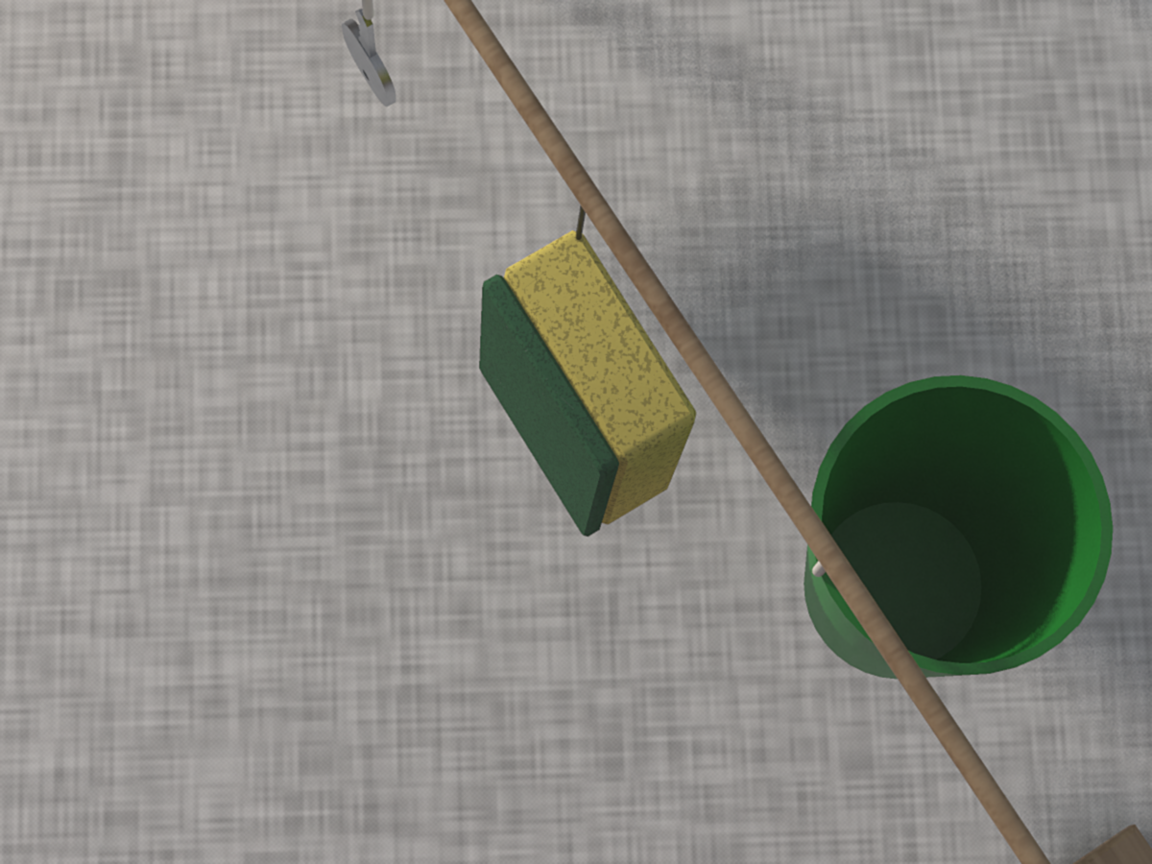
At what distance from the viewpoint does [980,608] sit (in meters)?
0.753

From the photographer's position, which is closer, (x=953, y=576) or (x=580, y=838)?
(x=953, y=576)

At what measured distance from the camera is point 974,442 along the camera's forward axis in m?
0.705

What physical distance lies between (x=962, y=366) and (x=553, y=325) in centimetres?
23.6

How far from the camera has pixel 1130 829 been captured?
2.751 ft

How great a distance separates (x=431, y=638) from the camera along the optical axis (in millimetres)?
853

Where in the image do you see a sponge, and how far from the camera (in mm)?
(582, 382), 686 mm

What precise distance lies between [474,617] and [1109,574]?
21.1 centimetres

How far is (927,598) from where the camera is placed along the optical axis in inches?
29.74

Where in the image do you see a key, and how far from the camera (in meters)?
(369, 57), 0.812 meters

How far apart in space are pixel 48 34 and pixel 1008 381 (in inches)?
13.66

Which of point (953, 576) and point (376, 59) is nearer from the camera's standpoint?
point (953, 576)

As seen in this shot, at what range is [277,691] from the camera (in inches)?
33.33

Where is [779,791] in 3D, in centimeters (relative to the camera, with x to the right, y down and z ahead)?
(6.6, 11.7, 84.7)

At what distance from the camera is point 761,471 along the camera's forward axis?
0.641 meters

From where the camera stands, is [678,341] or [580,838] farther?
[580,838]

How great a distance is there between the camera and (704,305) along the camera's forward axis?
88.1cm

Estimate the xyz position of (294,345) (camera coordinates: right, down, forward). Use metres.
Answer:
(-0.094, -0.029, 0.872)

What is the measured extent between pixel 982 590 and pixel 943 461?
0.052 metres
